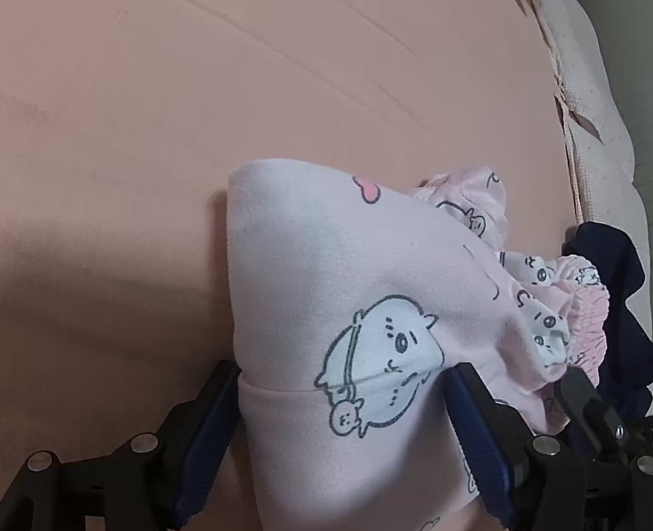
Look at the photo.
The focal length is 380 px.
**What's the depth to pixel 273,412?
A. 3 in
B. 11 in
C. 6 in**
A

**What's the depth to pixel 289,470?
A. 5 in
B. 3 in**
B

**What's the depth to pixel 179,195?
A. 8 in
B. 4 in
C. 2 in**
B

**What's the depth to pixel 555,395?
A. 5 in
B. 1 in
C. 3 in**
A

**What's the depth to pixel 285,132?
A. 3 in
B. 5 in**
B

**What's the depth to pixel 292,478?
A. 9 in
B. 3 in
C. 2 in
D. 5 in**
B

**Between pixel 555,395 and pixel 141,30, how far is it?
A. 15 in
B. 8 in**
B

**depth of pixel 141,30
(Unit: inches) No need to be exact.**
4 in

